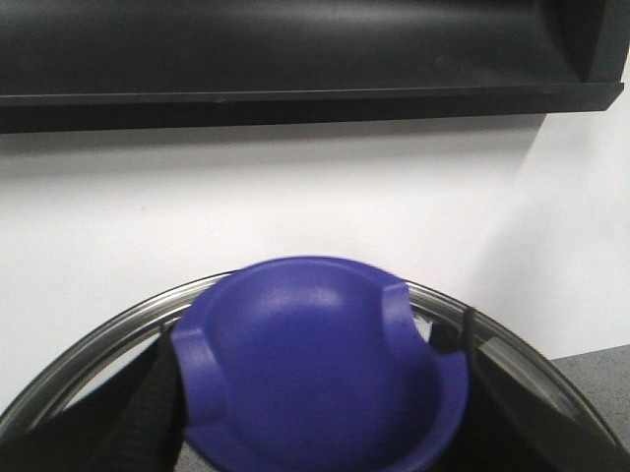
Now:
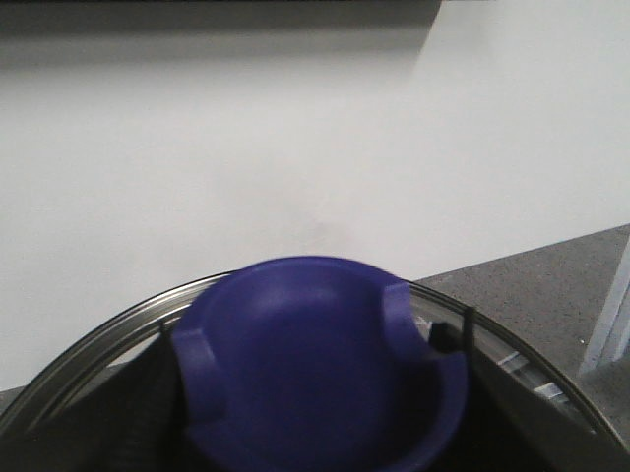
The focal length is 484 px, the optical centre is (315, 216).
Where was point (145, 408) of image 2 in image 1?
on the gripper
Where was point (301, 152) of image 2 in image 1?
[414, 240]
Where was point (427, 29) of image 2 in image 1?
[535, 132]
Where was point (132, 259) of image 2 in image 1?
hidden
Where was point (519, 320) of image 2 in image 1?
[628, 416]
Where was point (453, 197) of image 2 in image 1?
[557, 286]
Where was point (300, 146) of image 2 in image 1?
[413, 234]
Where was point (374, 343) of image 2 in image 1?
moved
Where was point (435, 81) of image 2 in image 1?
[541, 178]
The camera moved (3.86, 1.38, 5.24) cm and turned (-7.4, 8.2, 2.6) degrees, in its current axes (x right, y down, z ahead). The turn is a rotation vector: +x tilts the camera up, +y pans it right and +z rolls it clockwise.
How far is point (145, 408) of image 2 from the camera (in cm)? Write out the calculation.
Match in image 1: it moves with the camera, so can't triangulate
Depth ~ 9.1 cm
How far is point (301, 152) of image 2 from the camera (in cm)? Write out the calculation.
Match in image 1: (414, 240)
Lens distortion: small
Without the rotation = (414, 240) rotated by (7.4, -8.2, -2.6) degrees = (343, 175)
Parallax in x = 343 - 301 = 42 px
Pixels from centre = 343 - 315 = 28 px
Depth = (focal length * move right - pixels from centre * move ahead) / parallax = (484 * 3.86 - 28 * 5.24) / 42 = (1868.24 - 146.72) / 42 = 1721.52 / 42 = 41.0 cm
